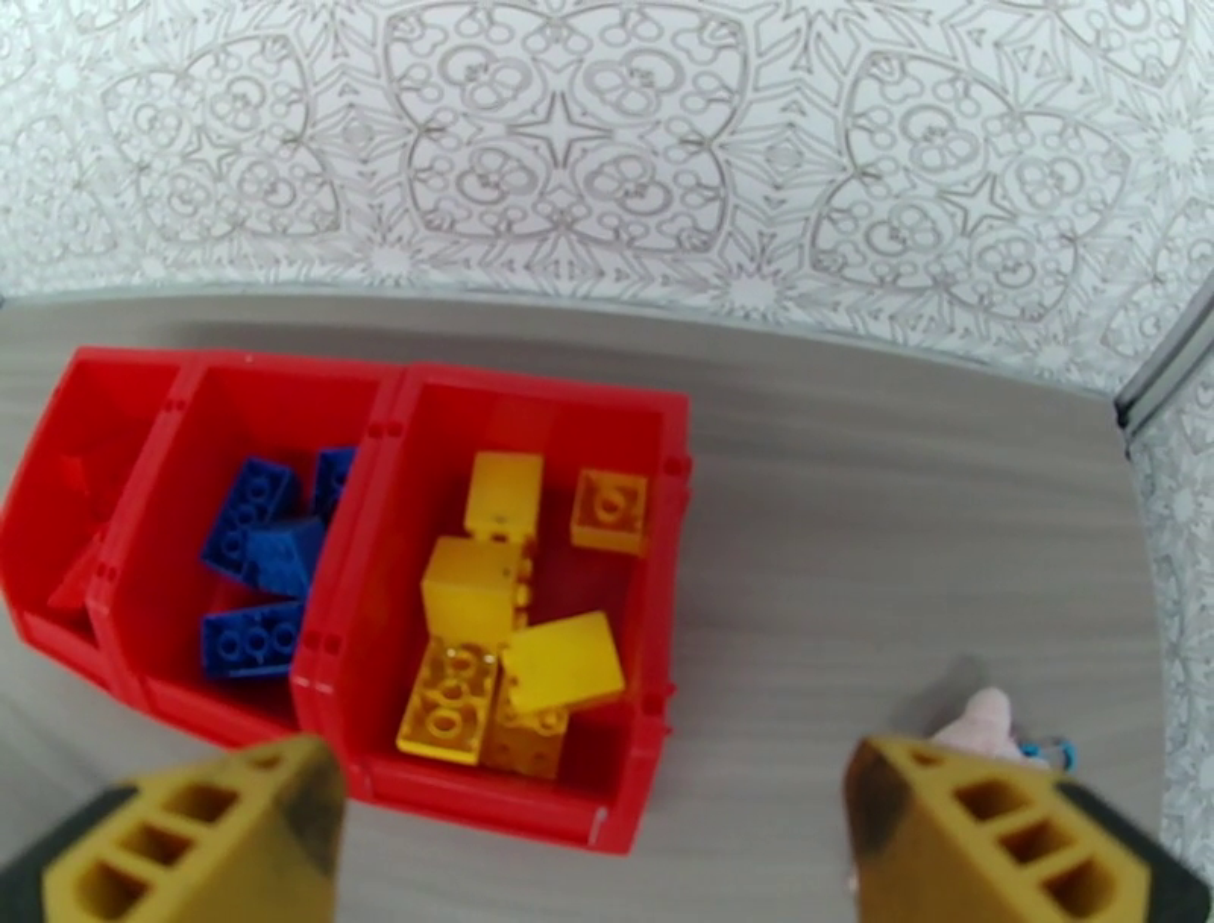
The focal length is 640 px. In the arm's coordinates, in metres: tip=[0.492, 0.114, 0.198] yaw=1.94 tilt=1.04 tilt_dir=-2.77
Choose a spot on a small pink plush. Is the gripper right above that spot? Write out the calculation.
Small pink plush: pixel (979, 721)
Where the gripper would land: (612, 802)
Offset right in the image ≈ 0.164 m
Offset up in the image ≈ 0.016 m
Image right, in the arm's axes = (cos(yaw), sin(yaw)) = (cos(1.94), sin(1.94)) = (-0.361, 0.933)
Image up, in the arm's axes = (-sin(yaw), cos(yaw)) = (-0.933, -0.361)
Move = offset right × image right + offset up × image up = 0.164 × (-0.361, 0.933) + 0.016 × (-0.933, -0.361) = (-0.074, 0.147) m
Goal = tip + move = (0.492, 0.114) + (-0.074, 0.147) = (0.418, 0.261) m
Length of the move = √((-0.074)² + 0.147²) = 0.165 m
Lined up (within 0.02 m)? 0.165 ≥ 0.02, so no
